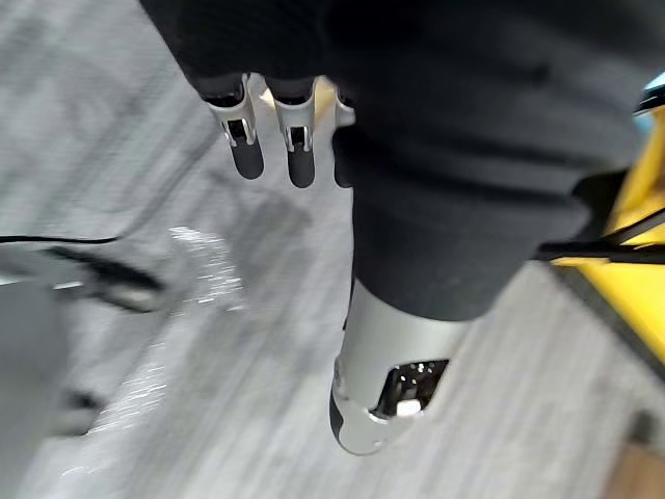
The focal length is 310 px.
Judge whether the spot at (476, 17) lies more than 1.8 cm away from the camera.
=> yes
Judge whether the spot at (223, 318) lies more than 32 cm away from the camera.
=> yes
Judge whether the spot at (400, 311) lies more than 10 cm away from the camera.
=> no
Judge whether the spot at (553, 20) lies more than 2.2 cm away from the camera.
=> yes
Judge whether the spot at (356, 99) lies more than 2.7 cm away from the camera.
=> yes
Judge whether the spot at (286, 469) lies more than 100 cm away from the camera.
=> no
